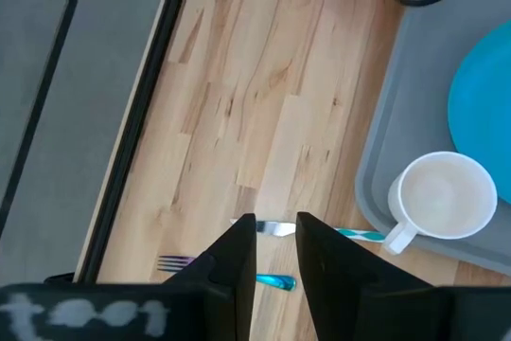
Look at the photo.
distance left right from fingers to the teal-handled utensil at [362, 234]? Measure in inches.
Right by 5.2 in
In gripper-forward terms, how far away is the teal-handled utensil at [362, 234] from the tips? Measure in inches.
9.6 in
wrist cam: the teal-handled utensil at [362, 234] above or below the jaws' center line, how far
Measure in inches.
Down by 5.9 in
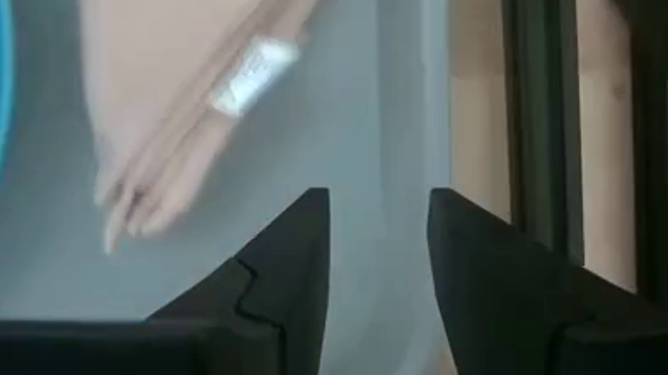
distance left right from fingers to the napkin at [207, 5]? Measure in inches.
Left by 2.1 in
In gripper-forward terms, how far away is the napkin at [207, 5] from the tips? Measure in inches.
3.9 in
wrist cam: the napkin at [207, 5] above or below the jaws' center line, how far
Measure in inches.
Up by 0.9 in
